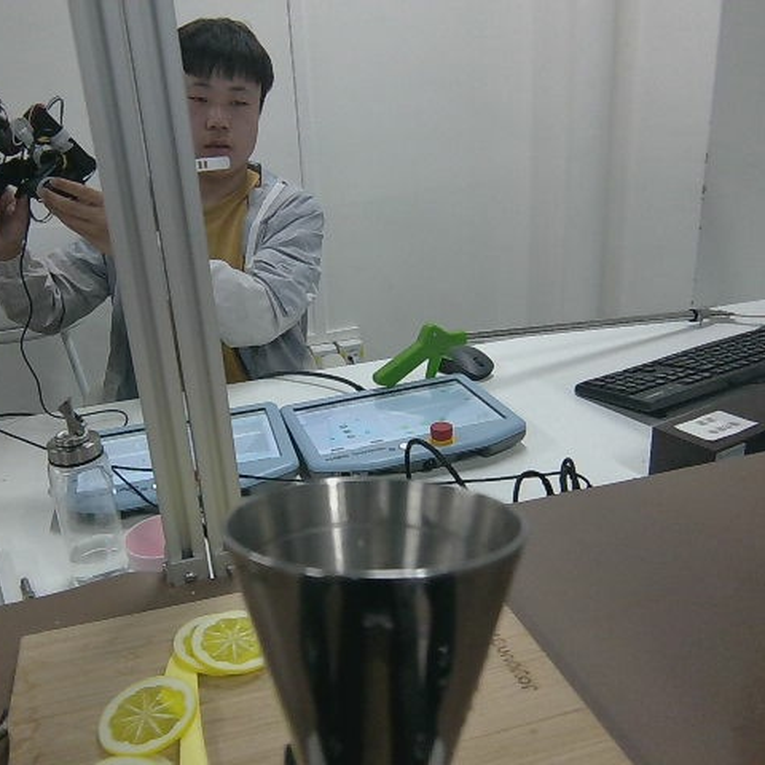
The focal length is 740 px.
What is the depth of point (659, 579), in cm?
54.5
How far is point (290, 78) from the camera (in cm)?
230.6
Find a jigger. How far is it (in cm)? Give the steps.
Position in the image: (375, 582)
Endpoints: (254, 621), (496, 621)
Size in pixels = 496 - 254 = 242 px
Physical size ≈ 4.9 cm
Depth = focal length * physical size / size in pixels = 740 * 4.9 / 242 = 15.0 cm
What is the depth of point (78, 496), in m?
0.724
